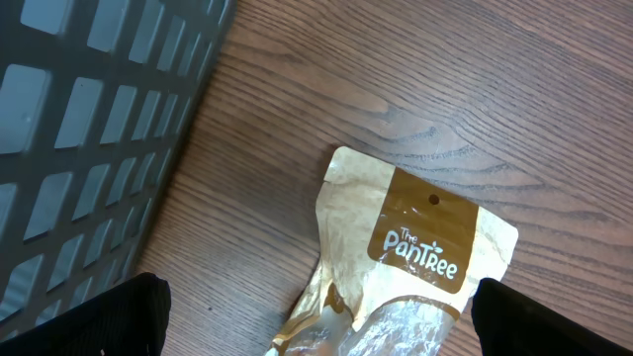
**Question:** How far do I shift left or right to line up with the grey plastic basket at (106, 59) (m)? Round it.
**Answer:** 0.07 meters left

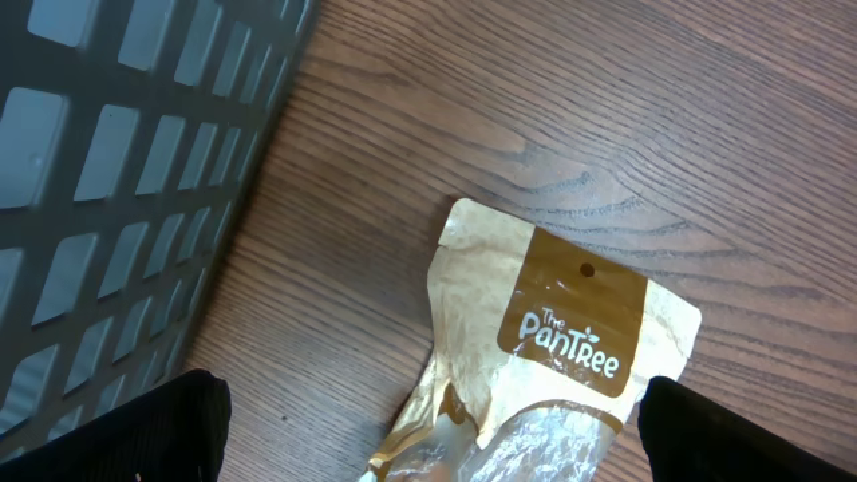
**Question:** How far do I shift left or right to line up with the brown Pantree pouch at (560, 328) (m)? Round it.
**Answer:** 0.06 meters right

